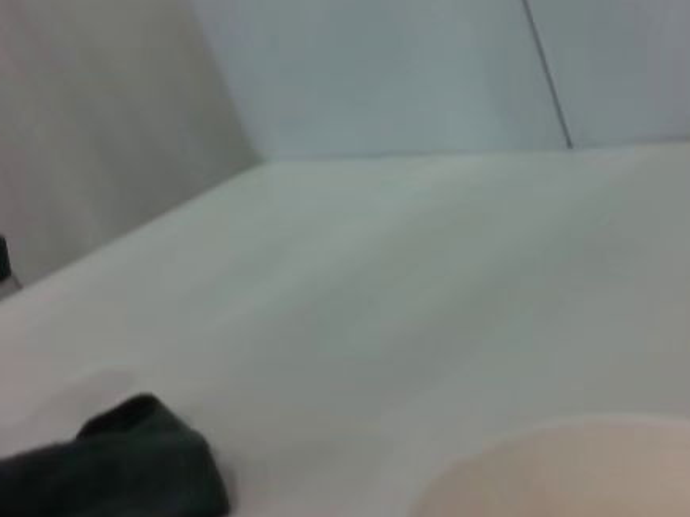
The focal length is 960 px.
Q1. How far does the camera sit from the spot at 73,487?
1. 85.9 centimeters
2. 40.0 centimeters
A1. 2

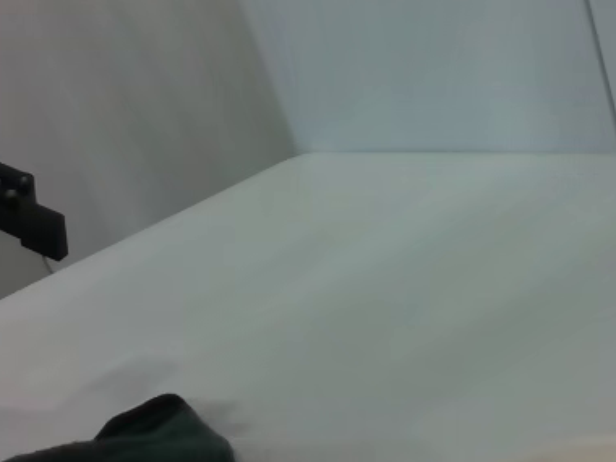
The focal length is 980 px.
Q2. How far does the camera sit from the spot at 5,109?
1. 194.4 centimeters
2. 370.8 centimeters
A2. 1

